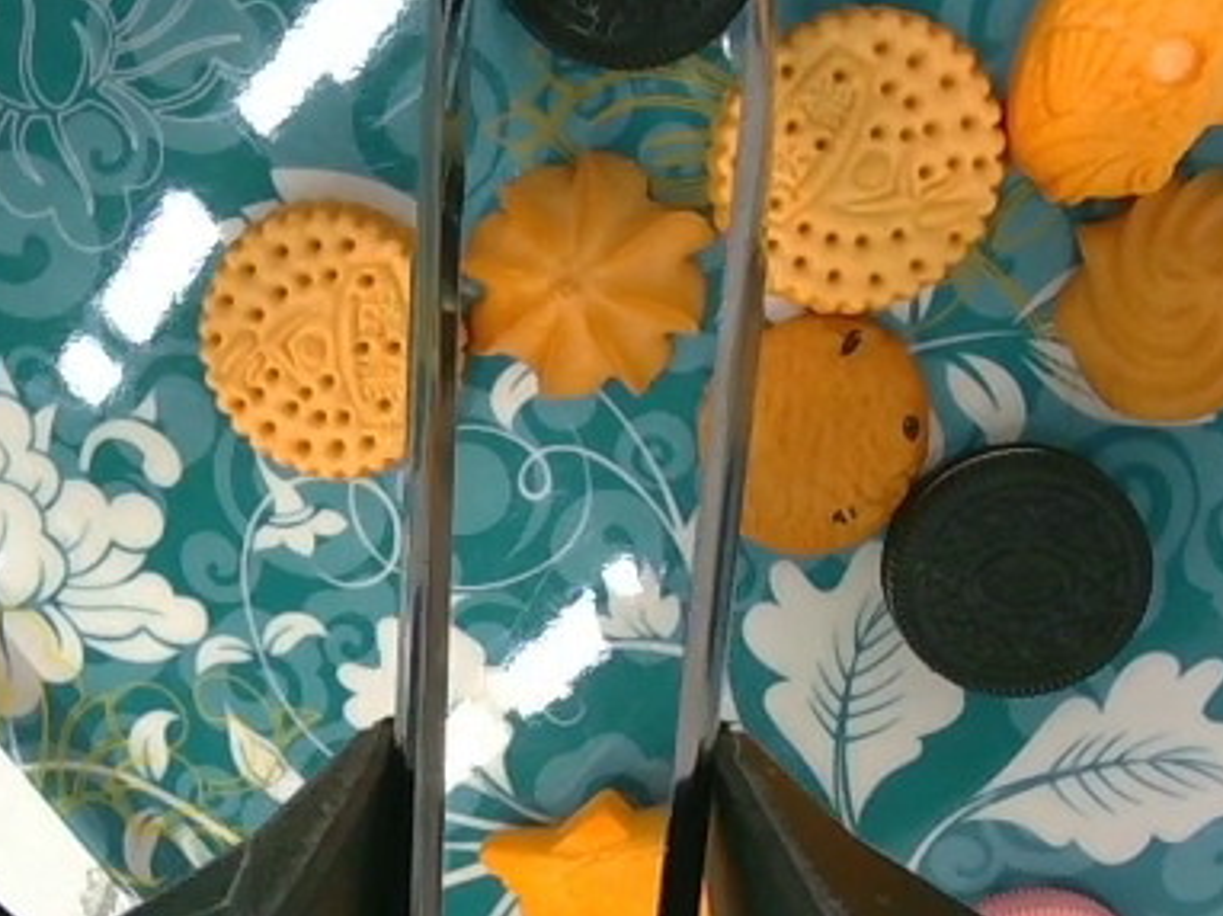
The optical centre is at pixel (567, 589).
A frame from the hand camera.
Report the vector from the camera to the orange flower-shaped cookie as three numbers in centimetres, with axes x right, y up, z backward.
(0.3, 5.3, -21.2)

